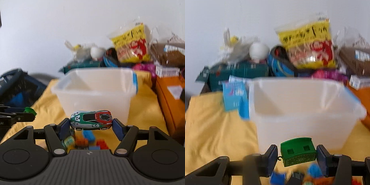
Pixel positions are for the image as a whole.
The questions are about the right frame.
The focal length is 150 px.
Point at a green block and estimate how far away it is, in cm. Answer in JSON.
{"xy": [298, 151], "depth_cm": 13.8}
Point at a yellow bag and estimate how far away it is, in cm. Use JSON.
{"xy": [309, 46], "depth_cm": 63.3}
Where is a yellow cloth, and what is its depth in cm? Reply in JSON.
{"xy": [217, 124], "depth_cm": 41.3}
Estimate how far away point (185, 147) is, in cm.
30.4
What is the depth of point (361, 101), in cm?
54.8
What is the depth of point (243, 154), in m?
0.346
